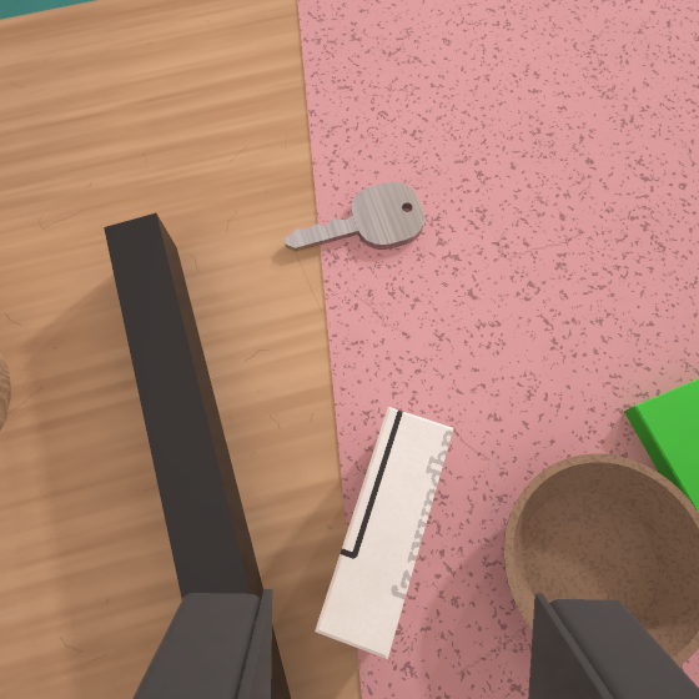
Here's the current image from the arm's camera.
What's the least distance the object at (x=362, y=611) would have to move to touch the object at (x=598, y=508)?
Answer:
23 mm.
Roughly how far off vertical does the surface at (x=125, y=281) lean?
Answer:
90 deg.
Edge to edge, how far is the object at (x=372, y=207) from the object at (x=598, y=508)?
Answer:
92 mm.
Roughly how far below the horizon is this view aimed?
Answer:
71 deg.
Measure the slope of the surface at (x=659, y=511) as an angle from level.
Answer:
65 deg.
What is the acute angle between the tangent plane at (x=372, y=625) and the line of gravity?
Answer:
90 deg.
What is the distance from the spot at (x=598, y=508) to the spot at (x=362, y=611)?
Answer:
85 mm.
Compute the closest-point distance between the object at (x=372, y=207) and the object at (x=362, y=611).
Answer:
67 mm.
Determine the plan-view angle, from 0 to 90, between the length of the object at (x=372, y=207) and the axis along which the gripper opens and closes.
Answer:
18 deg.
